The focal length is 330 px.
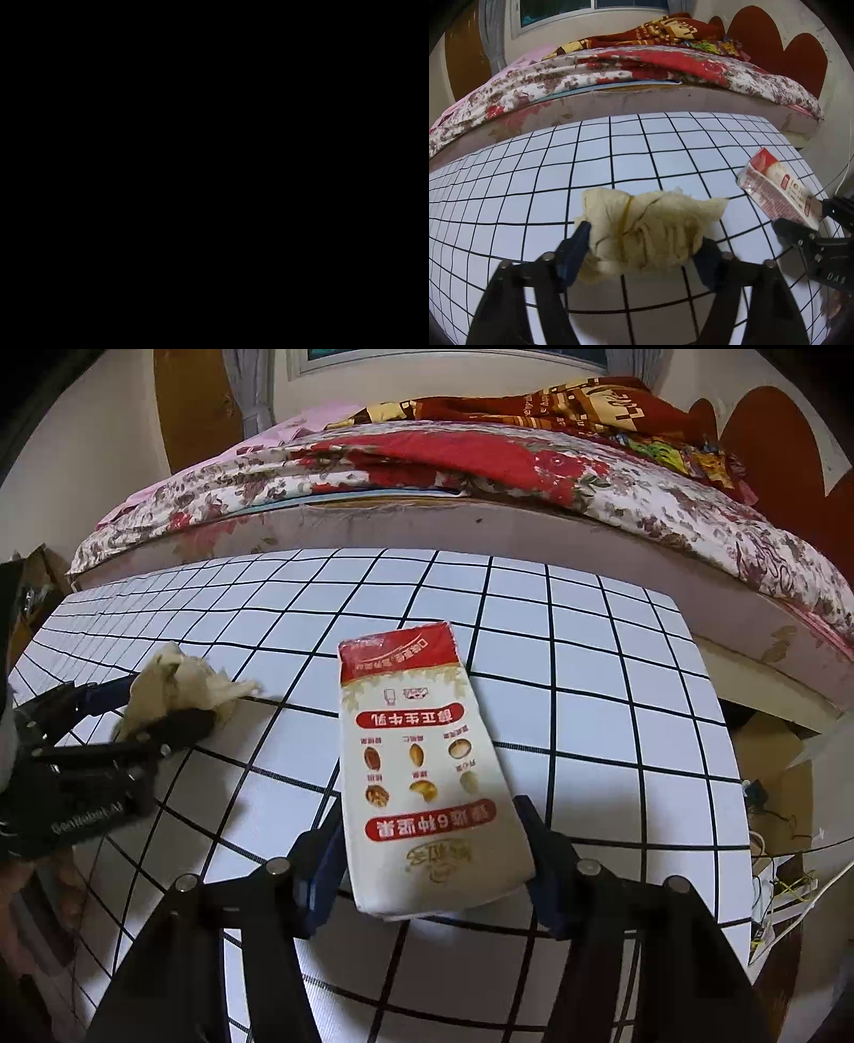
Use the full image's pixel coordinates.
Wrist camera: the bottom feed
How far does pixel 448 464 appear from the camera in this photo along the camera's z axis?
0.801ft

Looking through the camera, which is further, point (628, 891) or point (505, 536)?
point (505, 536)

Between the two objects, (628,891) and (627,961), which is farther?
(627,961)

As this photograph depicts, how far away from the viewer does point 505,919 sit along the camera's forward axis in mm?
99

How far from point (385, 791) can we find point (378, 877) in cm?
2.6

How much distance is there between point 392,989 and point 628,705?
170 millimetres

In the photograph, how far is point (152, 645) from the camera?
0.208 metres

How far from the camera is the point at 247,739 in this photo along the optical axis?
5.89 inches

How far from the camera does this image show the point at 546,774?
5.21 inches

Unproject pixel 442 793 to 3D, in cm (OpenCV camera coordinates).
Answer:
(0.4, 2.3, 9.6)

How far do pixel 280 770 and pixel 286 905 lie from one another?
0.286 feet

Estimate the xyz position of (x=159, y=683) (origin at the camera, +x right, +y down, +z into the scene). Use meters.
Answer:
(-0.139, -0.017, 0.126)

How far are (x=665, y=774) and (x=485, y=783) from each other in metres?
0.102

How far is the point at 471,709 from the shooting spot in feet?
0.386

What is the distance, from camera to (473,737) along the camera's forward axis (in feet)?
0.358

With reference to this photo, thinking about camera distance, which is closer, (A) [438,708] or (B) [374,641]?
(A) [438,708]

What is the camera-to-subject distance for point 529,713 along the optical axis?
15.1cm
